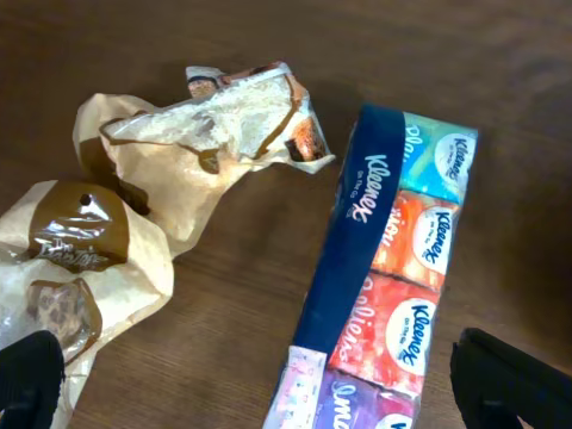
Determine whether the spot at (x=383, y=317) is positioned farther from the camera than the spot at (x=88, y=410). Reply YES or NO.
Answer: NO
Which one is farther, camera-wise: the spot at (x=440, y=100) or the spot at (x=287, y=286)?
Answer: the spot at (x=440, y=100)
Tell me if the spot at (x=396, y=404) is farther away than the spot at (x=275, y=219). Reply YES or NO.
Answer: NO
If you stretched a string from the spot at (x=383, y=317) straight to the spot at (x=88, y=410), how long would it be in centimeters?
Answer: about 18.7 centimeters
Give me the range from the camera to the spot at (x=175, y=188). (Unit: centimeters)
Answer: about 25.7 centimeters
